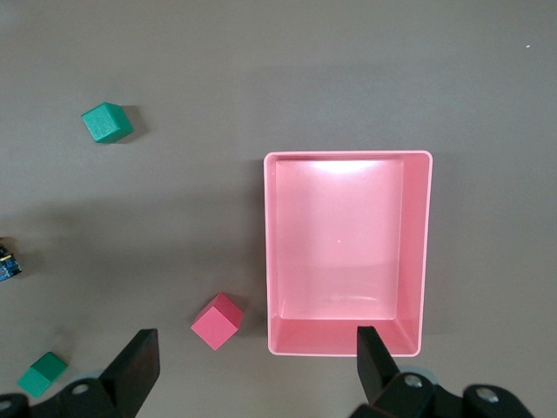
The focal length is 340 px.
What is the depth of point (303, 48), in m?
0.55
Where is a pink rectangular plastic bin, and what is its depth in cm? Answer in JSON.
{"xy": [346, 212], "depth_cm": 58.9}
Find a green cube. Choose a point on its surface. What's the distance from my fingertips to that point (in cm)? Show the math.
Where the fingertips would meet: pixel (258, 333), depth ~ 16.4 cm
Green cube: pixel (107, 122), depth ~ 53.9 cm
Forward = object depth - fingertip depth = 53.9 - 16.4 = 37.5 cm
Right of the fingertips ~ -26.8 cm
Down from the fingertips ~ -20.2 cm
Total distance = sqrt(forward**2 + right**2 + down**2) = sqrt(37.5**2 + (-26.8)**2 + (-20.2)**2) = 50.3 cm
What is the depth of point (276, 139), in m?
0.58
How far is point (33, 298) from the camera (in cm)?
65.6
